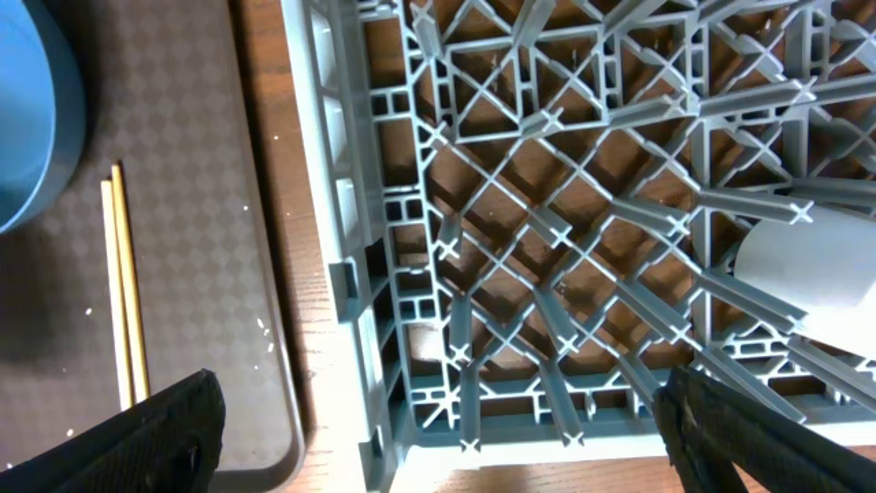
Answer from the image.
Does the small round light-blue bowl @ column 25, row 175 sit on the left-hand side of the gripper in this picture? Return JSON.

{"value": true}

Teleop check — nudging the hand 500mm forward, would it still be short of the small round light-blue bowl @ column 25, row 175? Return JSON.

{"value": false}

